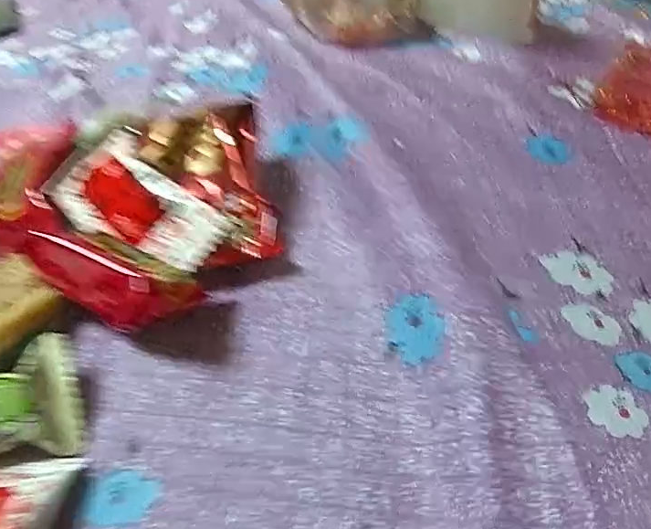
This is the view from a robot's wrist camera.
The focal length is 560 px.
Prompt: Compare the depth of pixel (121, 35) and pixel (241, 330). Which is farther?
Response: Pixel (121, 35), I'd say.

Prompt: Is it pixel (558, 256) or pixel (613, 24) that's closer to the camera?
Response: It looks like pixel (558, 256) is nearer.

Prompt: how far between pixel (241, 330) and pixel (558, 256)
Report lengths in inches.
Response: The distance is about 4.7 in.

Prompt: Work out how far pixel (504, 343) is from the camera's viewpoint. Report lengths in inches.
Response: Close to 6.3 in.

